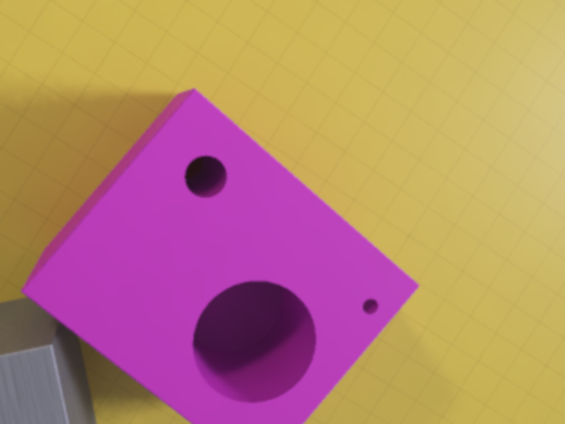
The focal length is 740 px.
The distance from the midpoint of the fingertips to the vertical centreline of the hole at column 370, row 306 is 5.0 cm.
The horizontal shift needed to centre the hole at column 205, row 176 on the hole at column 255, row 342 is 5.4 cm.
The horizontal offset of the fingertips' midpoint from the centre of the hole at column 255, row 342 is 2.5 cm.
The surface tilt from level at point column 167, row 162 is 0 deg.
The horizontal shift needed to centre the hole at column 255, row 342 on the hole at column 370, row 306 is 3.8 cm.
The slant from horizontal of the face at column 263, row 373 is 90 deg.
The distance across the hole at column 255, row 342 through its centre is 3.9 cm.
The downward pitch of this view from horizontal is 75 deg.
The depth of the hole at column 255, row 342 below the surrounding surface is 5.0 cm.
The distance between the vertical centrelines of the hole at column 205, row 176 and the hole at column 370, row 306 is 6.6 cm.
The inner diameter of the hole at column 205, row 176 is 1.3 cm.
